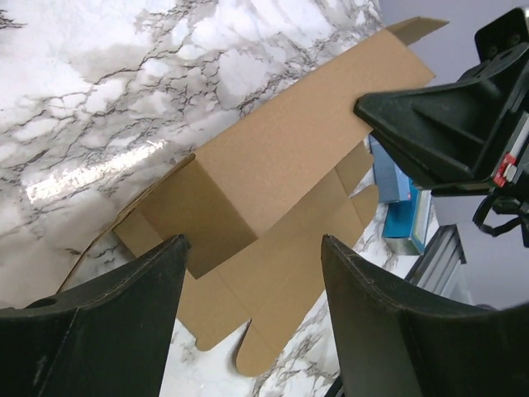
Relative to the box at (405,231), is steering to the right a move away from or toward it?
toward
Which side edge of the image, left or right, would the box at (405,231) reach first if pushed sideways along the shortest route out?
right
